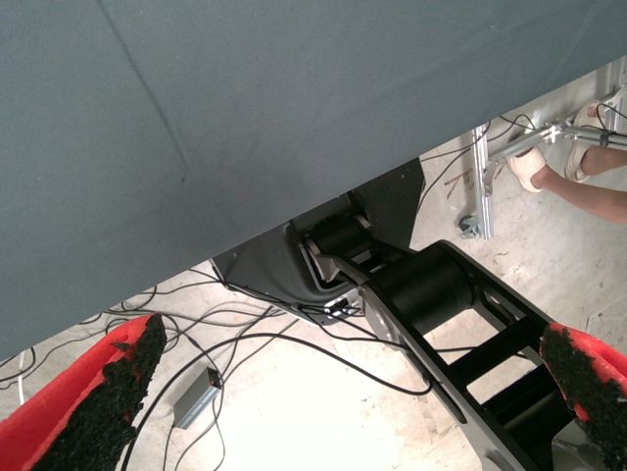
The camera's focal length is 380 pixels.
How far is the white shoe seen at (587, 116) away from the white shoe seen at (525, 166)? 264 mm
